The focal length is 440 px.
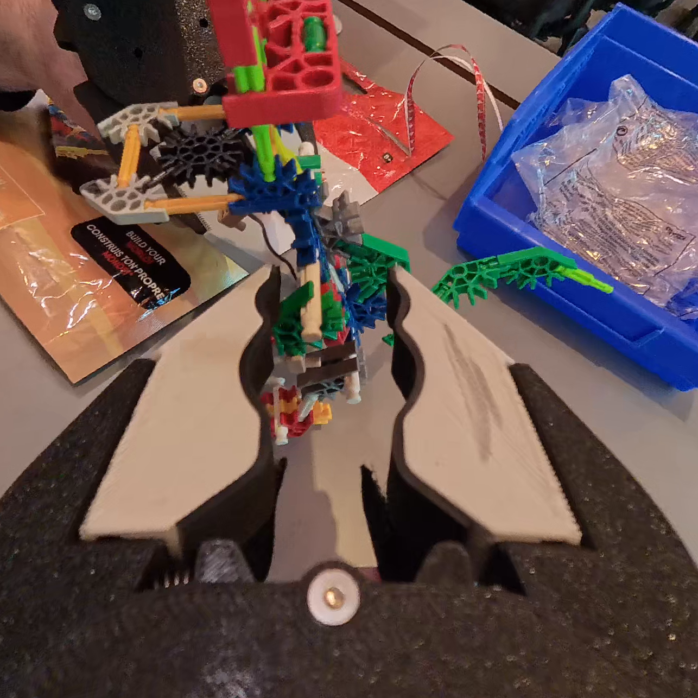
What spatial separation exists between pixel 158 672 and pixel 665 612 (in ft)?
0.195

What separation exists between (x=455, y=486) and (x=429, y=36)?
1.873ft

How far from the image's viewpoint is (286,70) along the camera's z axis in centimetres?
8.7

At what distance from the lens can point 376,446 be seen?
9.49 inches

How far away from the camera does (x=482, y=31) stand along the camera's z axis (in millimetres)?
522

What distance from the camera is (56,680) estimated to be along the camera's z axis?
46 mm

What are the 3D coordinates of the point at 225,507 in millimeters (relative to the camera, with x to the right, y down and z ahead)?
(-19, 24, 68)

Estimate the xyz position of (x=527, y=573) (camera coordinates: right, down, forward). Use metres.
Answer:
(0.023, 0.029, 0.061)

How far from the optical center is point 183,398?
8.4 cm

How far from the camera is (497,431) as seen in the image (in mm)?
80

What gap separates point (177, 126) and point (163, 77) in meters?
0.022

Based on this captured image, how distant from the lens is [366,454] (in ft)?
0.779

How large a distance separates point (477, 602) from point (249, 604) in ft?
0.087

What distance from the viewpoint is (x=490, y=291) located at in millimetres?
317

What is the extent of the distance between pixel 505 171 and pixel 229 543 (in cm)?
34.5

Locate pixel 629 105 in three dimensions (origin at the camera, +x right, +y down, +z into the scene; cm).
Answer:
(22.1, -19.3, 33.8)

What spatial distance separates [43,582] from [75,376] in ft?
0.595

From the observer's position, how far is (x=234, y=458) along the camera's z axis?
2.90 inches
